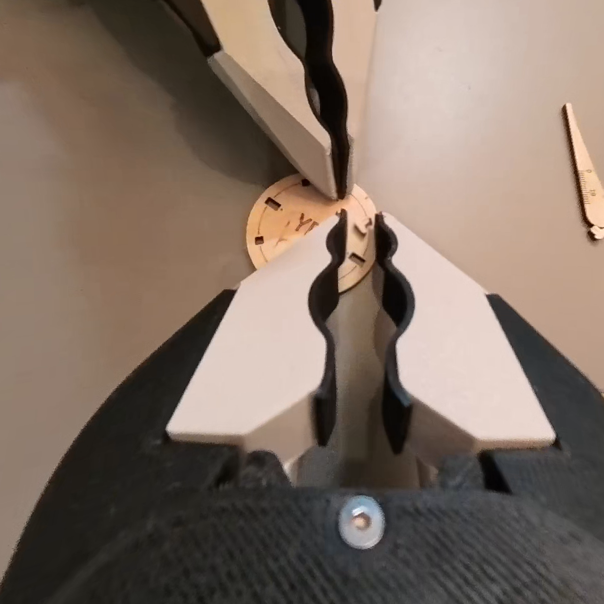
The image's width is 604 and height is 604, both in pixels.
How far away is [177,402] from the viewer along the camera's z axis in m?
0.08

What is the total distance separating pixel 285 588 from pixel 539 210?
0.16 m

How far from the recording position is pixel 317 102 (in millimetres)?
149

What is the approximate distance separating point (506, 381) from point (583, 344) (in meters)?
0.10

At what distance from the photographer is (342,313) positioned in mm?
150

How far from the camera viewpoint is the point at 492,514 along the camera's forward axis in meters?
0.05

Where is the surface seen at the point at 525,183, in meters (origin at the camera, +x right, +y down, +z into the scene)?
(0.096, -0.051, 0.150)

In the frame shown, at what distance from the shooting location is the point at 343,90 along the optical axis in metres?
0.13

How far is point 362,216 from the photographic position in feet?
0.50

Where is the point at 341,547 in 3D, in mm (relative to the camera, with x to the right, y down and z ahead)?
(6, 29, 52)

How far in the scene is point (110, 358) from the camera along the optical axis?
15.7 centimetres

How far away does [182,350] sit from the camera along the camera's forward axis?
86 mm

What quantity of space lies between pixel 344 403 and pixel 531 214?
0.11 m

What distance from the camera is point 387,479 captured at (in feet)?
0.46

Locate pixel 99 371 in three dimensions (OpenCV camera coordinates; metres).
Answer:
(-0.069, 0.022, 0.157)
